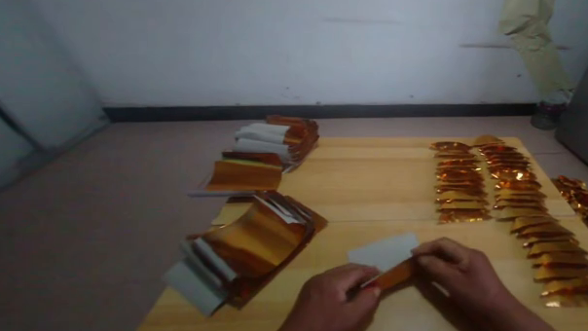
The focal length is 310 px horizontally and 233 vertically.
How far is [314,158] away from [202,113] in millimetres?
1515

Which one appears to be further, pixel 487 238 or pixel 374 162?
pixel 374 162

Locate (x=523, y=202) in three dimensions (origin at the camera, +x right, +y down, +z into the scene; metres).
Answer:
(0.388, 0.102, 0.471)

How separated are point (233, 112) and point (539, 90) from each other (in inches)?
72.16

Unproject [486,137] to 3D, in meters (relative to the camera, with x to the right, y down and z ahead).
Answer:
(0.436, -0.071, 0.633)

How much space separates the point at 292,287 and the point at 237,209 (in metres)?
0.19

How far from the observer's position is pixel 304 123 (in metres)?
0.71

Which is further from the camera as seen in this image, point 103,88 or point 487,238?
point 103,88

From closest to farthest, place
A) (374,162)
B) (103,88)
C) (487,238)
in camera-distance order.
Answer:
(487,238), (374,162), (103,88)

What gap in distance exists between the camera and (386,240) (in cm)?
48.3

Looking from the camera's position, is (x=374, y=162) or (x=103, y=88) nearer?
(x=374, y=162)

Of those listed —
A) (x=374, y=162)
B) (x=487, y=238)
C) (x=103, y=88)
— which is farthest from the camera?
(x=103, y=88)

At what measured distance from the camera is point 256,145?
2.149 feet

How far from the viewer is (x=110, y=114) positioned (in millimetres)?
2174

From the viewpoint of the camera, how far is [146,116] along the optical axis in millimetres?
2125

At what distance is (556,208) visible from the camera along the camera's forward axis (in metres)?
0.44

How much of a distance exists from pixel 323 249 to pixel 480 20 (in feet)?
4.79

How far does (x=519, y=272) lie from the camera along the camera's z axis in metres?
0.39

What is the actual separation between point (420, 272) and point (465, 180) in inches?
10.21

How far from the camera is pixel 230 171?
71.0cm

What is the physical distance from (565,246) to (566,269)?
0.05m

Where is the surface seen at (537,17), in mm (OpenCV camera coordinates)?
(1107, -926, 1052)

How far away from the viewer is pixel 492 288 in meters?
0.32
